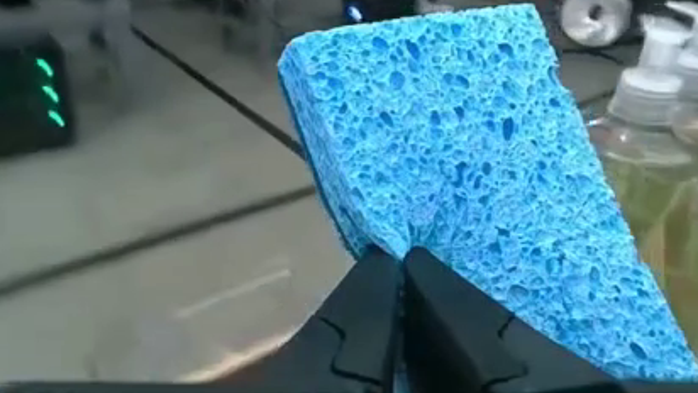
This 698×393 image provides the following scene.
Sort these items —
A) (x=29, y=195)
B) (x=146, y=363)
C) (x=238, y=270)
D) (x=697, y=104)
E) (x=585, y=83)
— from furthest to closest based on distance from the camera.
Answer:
(x=585, y=83) → (x=29, y=195) → (x=238, y=270) → (x=146, y=363) → (x=697, y=104)

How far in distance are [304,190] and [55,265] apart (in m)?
0.93

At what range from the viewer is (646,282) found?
13.0 cm

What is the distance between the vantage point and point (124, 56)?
2887 mm

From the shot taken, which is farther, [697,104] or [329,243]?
[329,243]

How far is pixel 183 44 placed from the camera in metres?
3.88

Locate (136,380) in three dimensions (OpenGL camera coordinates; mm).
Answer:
(-525, -453, -1362)

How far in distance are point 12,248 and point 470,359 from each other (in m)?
2.06

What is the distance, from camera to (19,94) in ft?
7.55

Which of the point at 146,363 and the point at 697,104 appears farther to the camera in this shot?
the point at 146,363

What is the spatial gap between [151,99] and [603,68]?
2.97 metres

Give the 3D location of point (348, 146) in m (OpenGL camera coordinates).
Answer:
(0.000, 0.010, -0.112)

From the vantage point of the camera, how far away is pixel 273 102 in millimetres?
3062

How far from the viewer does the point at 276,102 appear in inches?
120.67

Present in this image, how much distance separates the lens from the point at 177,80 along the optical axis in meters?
3.25

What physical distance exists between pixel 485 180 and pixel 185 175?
227.7cm

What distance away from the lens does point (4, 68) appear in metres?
2.24

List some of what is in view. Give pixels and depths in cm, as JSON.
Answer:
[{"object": "bright-blue sponge", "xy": [483, 192], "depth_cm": 12.1}]
